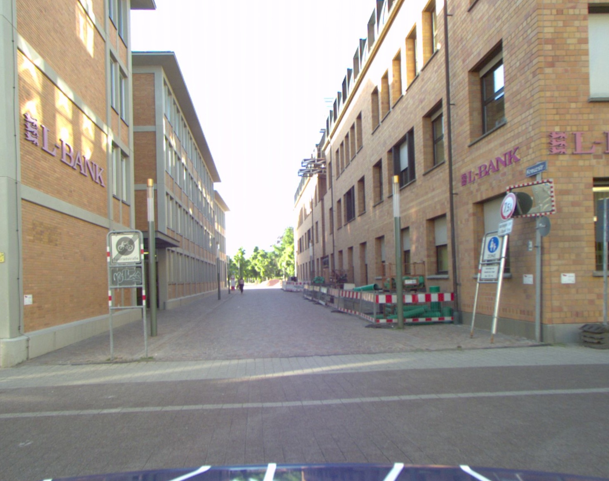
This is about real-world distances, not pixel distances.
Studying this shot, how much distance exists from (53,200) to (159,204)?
446 inches

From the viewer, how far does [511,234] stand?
8.44 meters

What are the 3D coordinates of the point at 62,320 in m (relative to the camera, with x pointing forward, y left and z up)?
(8.98, 6.24, -2.06)

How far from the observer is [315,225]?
40.4 m

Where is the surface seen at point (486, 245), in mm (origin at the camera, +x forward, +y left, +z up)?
(9321, -4243, -173)

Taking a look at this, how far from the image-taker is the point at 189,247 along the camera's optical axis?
88.4 ft

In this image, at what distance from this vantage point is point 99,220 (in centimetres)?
1156

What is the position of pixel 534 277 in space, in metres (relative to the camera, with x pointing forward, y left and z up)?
(8.74, -5.04, -0.86)

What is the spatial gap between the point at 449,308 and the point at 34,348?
37.1 ft

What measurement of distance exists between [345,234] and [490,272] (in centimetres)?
1780

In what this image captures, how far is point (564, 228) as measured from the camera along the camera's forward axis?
8475mm

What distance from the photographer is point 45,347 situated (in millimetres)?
7667

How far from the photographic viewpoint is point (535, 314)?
869 cm

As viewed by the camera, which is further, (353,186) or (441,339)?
(353,186)

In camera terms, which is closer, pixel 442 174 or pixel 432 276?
pixel 442 174

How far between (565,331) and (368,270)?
13079mm

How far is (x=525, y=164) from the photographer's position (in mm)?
9146

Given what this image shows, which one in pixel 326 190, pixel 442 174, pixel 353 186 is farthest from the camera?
pixel 326 190

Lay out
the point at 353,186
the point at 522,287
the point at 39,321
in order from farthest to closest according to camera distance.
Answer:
the point at 353,186 → the point at 522,287 → the point at 39,321

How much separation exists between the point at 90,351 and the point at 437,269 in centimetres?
1150

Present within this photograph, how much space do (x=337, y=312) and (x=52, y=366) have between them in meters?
11.3

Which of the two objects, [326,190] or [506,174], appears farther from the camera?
[326,190]

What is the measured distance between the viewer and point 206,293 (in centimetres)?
3283
